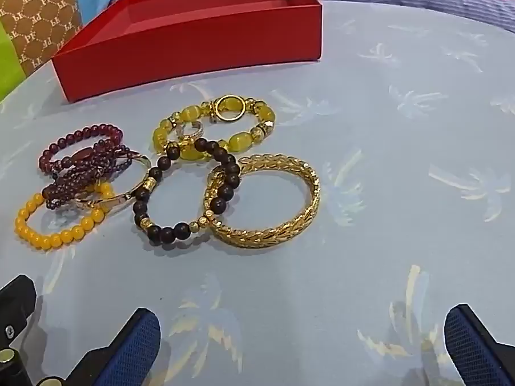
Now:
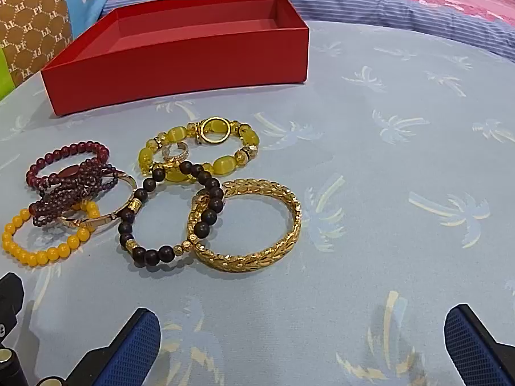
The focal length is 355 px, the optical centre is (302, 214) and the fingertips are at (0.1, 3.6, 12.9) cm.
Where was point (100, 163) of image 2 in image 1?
[113, 144]
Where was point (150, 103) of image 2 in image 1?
[163, 85]
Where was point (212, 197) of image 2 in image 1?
[228, 173]
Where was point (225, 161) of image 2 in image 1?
[241, 137]
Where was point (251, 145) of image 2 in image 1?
[267, 122]
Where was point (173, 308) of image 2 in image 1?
[189, 286]
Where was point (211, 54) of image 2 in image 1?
[224, 33]
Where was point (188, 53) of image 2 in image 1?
[200, 33]
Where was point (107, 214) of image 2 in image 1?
[121, 195]
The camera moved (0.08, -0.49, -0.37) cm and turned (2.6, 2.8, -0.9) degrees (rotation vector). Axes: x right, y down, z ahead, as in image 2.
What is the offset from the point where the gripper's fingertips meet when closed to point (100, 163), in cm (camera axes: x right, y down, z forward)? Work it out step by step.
Same point in image 1: (113, 144)
Lens distortion: too large to triangulate
Depth ≈ 20.4 cm
Right of the camera ≈ -13.3 cm
Down from the camera ≈ -3.4 cm
Offset = (right, down, depth) − fingertips = (-13.3, -3.4, 20.4) − (0.1, 3.6, 12.9) = (-13.4, -7.0, 7.5) cm
Between the fingers? no
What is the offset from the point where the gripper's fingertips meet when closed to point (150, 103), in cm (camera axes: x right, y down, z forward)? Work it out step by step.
Same point in image 1: (163, 85)
Lens distortion: too large to triangulate
Depth ≈ 27.1 cm
Right of the camera ≈ -12.9 cm
Down from the camera ≈ -9.4 cm
Offset = (right, down, depth) − fingertips = (-12.9, -9.4, 27.1) − (0.1, 3.6, 12.9) = (-13.0, -13.0, 14.2) cm
Between the fingers? no
